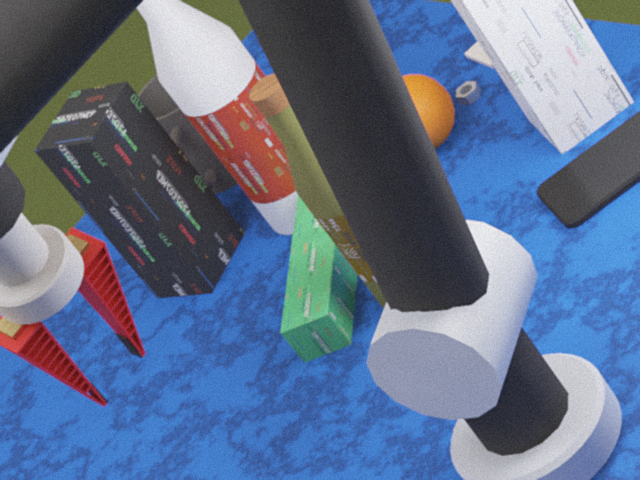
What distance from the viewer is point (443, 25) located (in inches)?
80.78

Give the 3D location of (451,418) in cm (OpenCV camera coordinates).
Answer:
(9.0, 12.2, 148.5)

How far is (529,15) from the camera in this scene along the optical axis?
1734mm

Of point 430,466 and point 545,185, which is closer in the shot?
point 430,466

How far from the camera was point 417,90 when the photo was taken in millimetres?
1875

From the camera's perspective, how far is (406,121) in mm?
1348

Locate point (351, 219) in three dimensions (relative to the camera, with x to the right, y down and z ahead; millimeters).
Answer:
(20, -13, 1396)

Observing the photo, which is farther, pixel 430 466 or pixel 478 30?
pixel 478 30

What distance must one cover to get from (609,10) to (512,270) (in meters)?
1.788

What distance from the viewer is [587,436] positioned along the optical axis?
1498 mm

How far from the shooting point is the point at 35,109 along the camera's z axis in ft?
4.526

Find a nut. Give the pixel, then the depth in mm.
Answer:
[468, 93], 1926 mm

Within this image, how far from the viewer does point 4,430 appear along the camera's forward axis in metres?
1.962

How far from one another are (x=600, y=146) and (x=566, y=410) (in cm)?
32.0

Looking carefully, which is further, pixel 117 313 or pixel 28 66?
pixel 117 313

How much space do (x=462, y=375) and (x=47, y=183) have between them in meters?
2.386

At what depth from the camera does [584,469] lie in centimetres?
150.3

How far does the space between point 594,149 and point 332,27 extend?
0.536 metres
